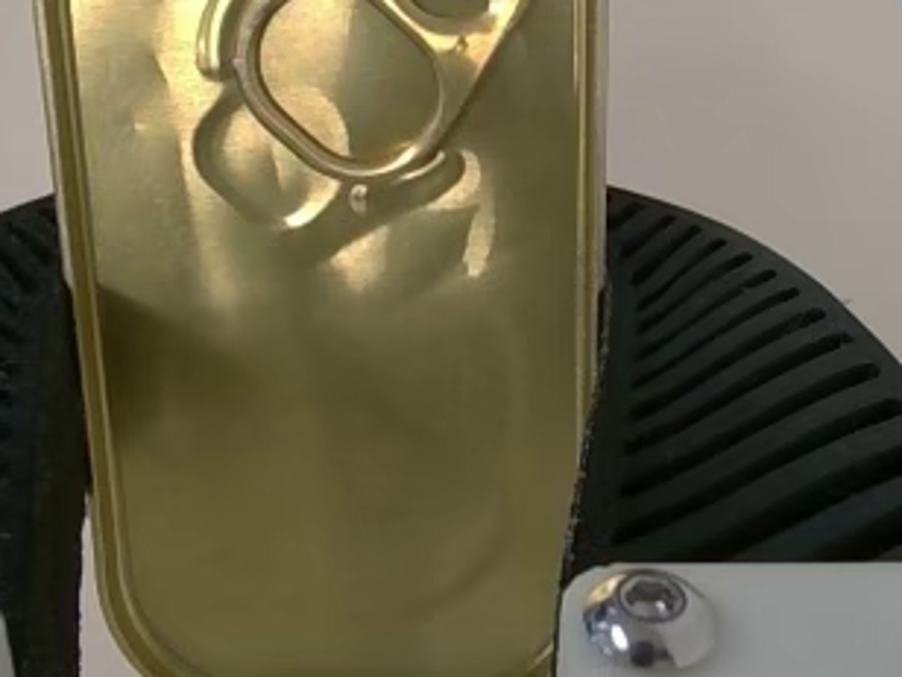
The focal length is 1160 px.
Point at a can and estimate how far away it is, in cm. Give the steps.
Position in the image: (320, 21)
Opposite edges: (65, 263), (598, 263)
Size in pixels = 598 - 65 = 533 px
Actual size ≈ 4.8 cm
Distance from the camera = focal length · actual size / size in pixels = 1160 · 4.8 / 533 = 10.4 cm
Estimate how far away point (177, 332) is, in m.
0.106
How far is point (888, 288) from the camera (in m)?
0.292
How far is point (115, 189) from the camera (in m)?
0.104
